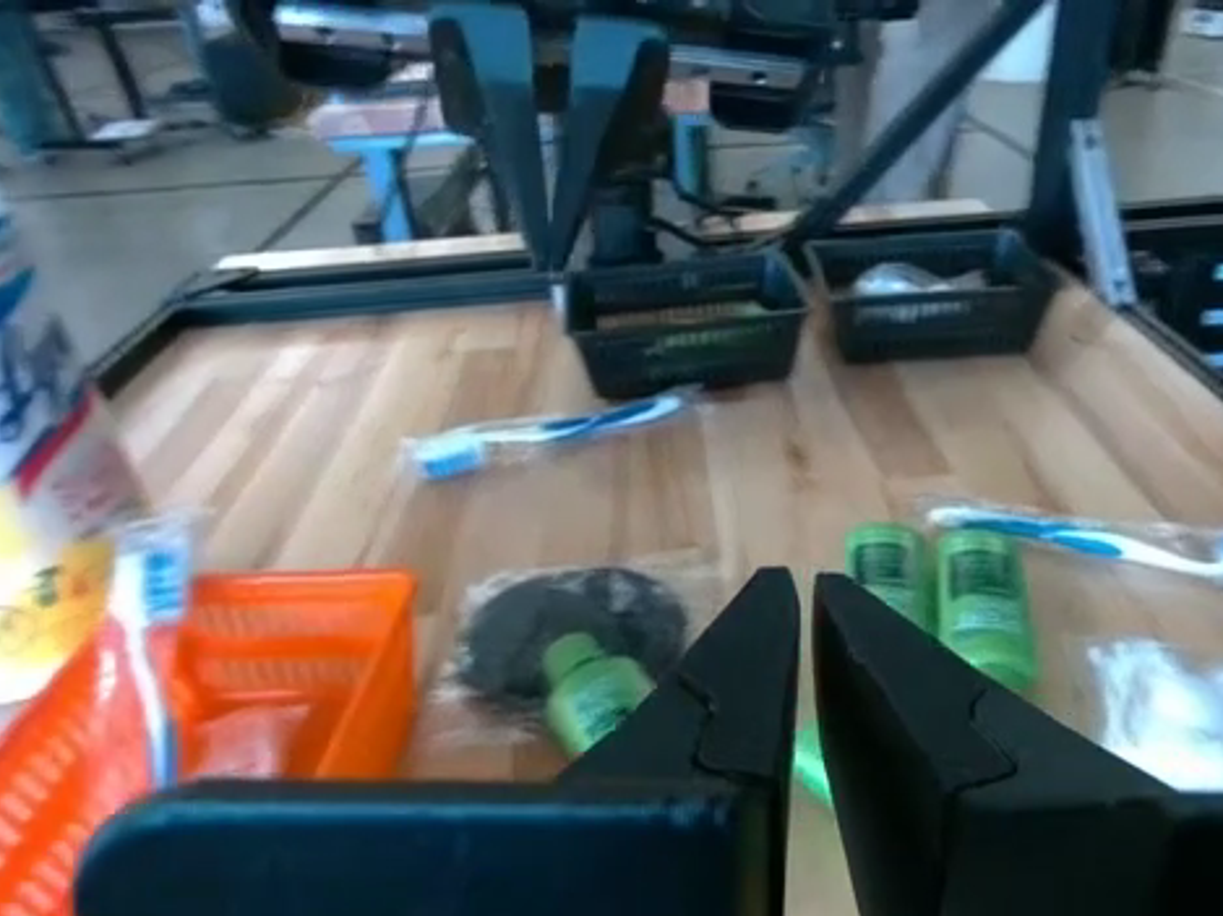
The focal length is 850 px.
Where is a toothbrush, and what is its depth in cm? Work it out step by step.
Location: (486, 444)
Edges: (415, 461), (694, 397)
Apparent size = √((694 − 415)² + (461 − 397)²) = 286 px
Physical size ≈ 17.3 cm
Distance from the camera = focal length × physical size ÷ apparent size = 850 × 17.3 ÷ 286 = 51.4 cm
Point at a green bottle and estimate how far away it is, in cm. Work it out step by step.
Location: (601, 682)
Edges: (549, 721), (611, 658)
Apparent size = √((611 − 549)² + (721 − 658)²) = 88 px
Physical size ≈ 3.2 cm
Distance from the camera = focal length × physical size ÷ apparent size = 850 × 3.2 ÷ 88 = 30.9 cm
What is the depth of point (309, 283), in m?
0.726
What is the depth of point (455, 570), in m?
0.412
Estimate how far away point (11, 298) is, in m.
0.306
